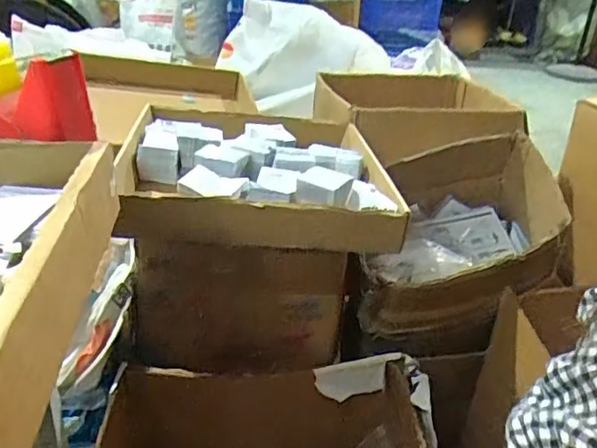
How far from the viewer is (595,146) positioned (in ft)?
3.232

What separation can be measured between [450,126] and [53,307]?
1.094 metres

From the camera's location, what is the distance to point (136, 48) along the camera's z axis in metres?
1.430

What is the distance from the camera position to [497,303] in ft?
2.774

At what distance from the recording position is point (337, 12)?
2507 millimetres

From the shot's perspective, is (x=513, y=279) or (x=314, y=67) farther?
(x=314, y=67)

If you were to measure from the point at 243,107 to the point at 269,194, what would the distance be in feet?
2.089

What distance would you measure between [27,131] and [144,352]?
0.499 m

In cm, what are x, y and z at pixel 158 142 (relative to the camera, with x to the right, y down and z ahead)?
(-19.6, -11.4, 79.5)

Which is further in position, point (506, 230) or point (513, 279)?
point (506, 230)

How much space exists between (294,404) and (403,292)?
23.6cm

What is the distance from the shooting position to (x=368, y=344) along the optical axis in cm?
99.3

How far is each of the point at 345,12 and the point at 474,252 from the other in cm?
205.8

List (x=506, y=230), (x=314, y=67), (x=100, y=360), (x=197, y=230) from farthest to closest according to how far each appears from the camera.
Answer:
(x=314, y=67) > (x=506, y=230) > (x=100, y=360) > (x=197, y=230)

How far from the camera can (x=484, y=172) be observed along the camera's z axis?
1.037 m

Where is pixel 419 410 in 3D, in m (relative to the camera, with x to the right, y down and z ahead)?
(0.163, 0.251, 0.762)

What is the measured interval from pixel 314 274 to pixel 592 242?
20.06 inches

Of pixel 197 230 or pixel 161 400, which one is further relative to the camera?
pixel 161 400

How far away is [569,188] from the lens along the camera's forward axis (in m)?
1.020

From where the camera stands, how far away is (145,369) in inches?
31.39

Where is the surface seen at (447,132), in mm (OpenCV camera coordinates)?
(325, -200, 1241)

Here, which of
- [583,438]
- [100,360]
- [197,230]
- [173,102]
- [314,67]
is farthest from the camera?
[314,67]

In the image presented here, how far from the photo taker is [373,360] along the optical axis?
846 mm
